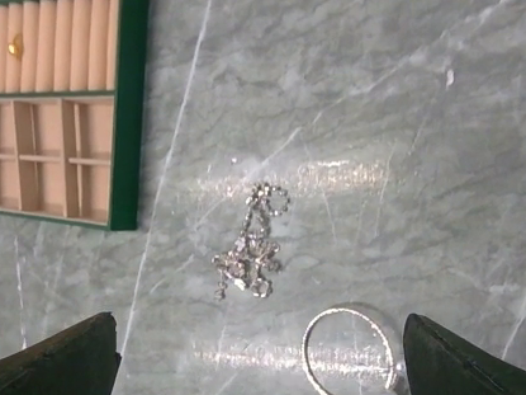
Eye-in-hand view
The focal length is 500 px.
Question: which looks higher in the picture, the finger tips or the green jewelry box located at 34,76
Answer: The green jewelry box located at 34,76

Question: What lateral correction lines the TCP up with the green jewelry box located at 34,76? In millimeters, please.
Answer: Left by 169mm

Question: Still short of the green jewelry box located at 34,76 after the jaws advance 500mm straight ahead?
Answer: No

